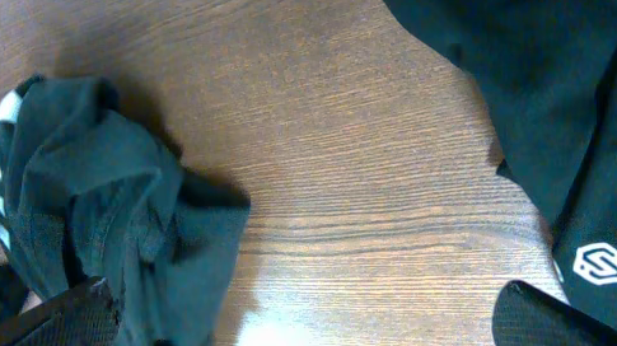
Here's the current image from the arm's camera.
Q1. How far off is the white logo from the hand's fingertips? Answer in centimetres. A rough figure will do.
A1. 18

